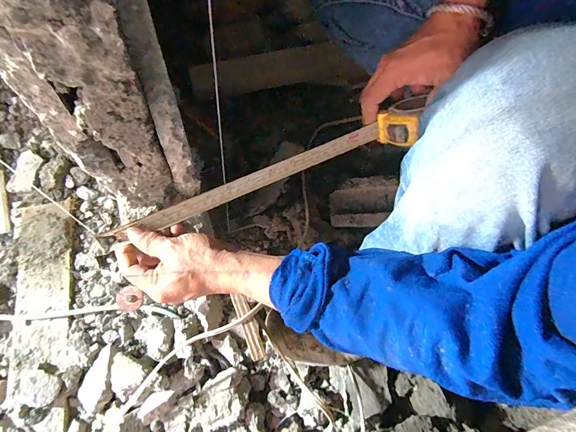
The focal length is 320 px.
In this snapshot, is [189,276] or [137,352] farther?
[137,352]

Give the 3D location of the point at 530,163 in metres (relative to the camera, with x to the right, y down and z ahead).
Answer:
(0.122, -0.027, 0.179)

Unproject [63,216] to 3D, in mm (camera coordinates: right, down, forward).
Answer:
(-462, 1, 614)

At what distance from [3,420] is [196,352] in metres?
0.343

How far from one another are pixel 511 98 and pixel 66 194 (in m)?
0.746

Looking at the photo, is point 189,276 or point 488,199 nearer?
point 488,199

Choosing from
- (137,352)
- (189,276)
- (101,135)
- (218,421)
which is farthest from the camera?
(137,352)

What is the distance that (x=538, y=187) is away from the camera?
18.2cm

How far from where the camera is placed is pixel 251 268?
0.295 metres

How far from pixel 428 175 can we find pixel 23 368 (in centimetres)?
69.1

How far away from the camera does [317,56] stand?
29.43 inches

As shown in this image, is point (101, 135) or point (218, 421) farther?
point (218, 421)

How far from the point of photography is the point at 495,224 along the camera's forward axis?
0.210 meters

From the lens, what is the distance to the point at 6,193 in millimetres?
636

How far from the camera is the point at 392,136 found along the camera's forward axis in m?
0.363

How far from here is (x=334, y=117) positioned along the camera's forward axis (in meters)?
0.759

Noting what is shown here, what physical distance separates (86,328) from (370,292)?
0.554m

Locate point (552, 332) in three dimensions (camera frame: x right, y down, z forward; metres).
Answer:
(0.139, 0.062, 0.188)

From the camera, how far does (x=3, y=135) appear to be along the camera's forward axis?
0.670m

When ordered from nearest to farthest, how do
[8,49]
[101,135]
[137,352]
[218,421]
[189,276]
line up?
[8,49] → [101,135] → [189,276] → [218,421] → [137,352]

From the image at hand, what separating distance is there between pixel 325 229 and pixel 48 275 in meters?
0.543

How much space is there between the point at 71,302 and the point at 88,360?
4.81 inches

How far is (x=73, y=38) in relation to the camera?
156mm
